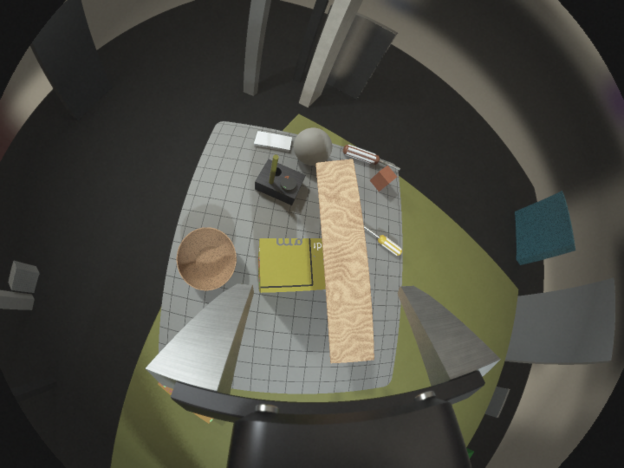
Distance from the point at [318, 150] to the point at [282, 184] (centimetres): 8.0 centimeters
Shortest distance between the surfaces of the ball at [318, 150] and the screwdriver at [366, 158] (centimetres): 4.2 centimeters
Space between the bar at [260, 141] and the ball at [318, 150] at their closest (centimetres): 1.2 centimeters
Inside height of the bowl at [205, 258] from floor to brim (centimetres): 3.2 centimeters
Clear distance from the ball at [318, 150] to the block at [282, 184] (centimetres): 2.3 centimeters
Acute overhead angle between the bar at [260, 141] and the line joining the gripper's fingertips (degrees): 4 deg
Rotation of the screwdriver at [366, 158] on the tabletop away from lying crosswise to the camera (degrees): 8 deg
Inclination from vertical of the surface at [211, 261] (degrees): 90 deg
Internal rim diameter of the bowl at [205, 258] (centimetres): 8.2 centimeters
